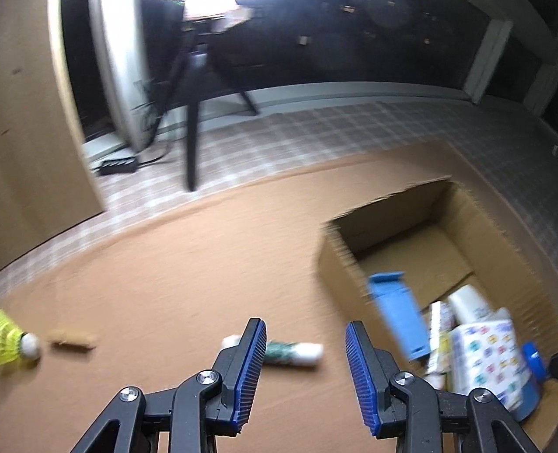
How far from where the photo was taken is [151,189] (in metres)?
0.30

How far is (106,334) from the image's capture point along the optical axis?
7.54 inches

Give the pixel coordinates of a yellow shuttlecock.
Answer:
(3, 344)

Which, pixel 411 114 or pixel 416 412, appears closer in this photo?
pixel 416 412

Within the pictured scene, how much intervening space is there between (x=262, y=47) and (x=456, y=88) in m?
0.63

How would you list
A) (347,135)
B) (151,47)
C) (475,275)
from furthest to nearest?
(347,135), (151,47), (475,275)

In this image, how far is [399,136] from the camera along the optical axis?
16.10 inches

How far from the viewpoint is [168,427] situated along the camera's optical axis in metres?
0.06

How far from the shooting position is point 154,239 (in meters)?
0.26

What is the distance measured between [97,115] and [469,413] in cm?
49.0

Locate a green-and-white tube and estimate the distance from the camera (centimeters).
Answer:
(291, 351), 18.0 centimeters

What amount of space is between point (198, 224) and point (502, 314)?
1.092ft

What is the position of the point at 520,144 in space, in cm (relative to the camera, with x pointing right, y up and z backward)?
(67.4, 26.6, -51.2)

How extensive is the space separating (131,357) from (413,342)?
23.2 cm

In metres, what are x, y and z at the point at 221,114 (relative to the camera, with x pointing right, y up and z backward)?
(-0.096, 0.184, -0.407)

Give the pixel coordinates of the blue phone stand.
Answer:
(399, 316)

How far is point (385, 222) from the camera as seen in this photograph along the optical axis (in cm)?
23.4

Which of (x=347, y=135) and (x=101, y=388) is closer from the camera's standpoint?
(x=101, y=388)

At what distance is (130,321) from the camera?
202mm

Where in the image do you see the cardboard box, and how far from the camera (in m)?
(392, 228), 0.249 m

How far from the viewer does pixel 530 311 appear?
0.560ft
